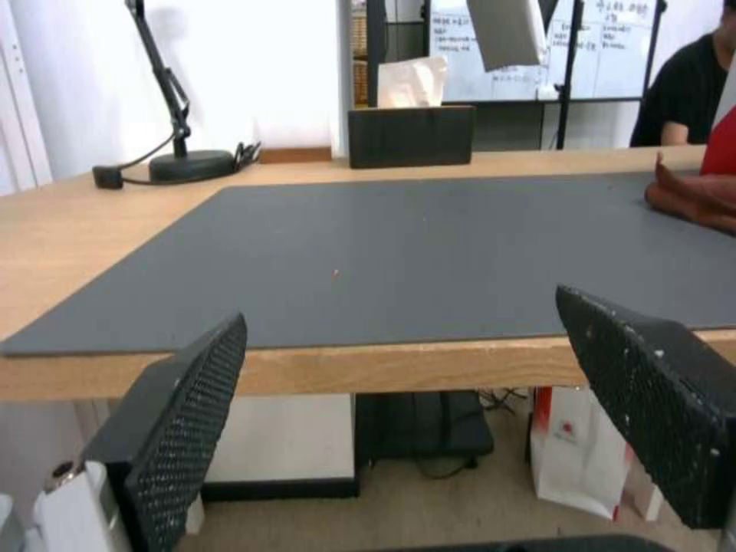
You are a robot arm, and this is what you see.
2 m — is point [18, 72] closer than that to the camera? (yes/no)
Yes.
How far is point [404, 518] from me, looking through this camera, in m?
1.015 m.
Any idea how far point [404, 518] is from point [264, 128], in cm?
81.8 cm.
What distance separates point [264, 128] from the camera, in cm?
76.7 cm.
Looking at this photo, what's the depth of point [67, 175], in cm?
78.3 cm.
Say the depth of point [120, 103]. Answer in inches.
29.8 in.
